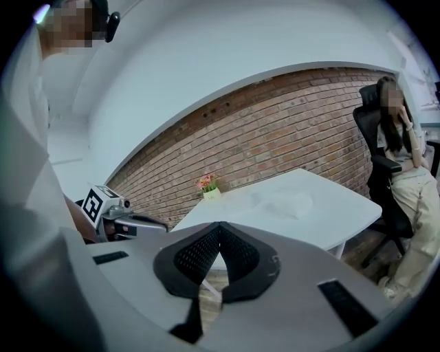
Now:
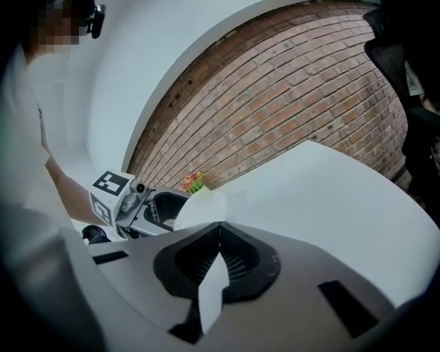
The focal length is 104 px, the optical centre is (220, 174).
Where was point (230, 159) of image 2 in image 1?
[243, 171]
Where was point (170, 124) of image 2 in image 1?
[199, 130]
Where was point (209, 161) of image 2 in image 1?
[225, 169]
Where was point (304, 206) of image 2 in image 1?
[301, 197]
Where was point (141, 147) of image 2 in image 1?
[159, 140]
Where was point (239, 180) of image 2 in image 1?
[247, 188]
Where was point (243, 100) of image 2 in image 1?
[263, 131]
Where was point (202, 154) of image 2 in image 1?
[220, 162]
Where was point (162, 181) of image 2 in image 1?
[170, 177]
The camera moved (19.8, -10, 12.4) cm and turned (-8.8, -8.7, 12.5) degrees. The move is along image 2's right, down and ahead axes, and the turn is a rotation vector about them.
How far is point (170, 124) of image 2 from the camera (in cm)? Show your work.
Same point in image 1: (199, 130)
Lens distortion: too large to triangulate
Depth by eye ≈ 62.0 cm
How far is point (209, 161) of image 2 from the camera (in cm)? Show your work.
Same point in image 1: (225, 169)
Lens distortion: small
Without the rotation = (225, 169) rotated by (8.8, 8.7, -12.5) degrees = (238, 150)
Disparity in x = 238 − 209 = 29 px
Pixels from centre = 238 − 220 = 18 px
Depth = (focal length × move right − pixels from centre × move ahead) ÷ disparity = (104 × 19.8 − 18 × 12.4) ÷ 29 = (2059.2 − 223.2) ÷ 29 = 1836 ÷ 29 = 63.3 cm
